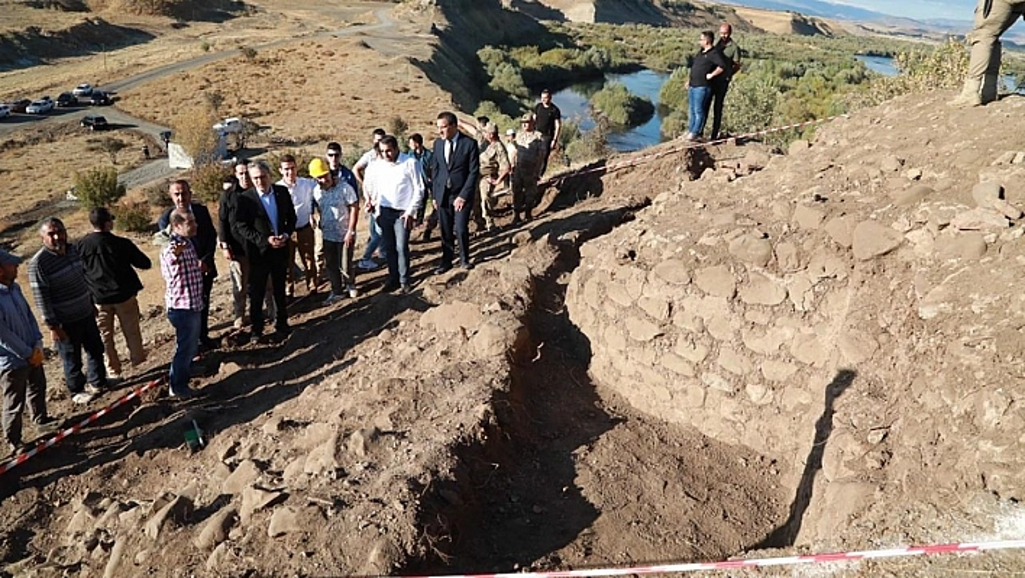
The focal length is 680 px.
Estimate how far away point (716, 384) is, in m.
5.88
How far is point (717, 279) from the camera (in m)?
5.88
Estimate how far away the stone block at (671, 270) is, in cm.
608.2
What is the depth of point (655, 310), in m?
6.16
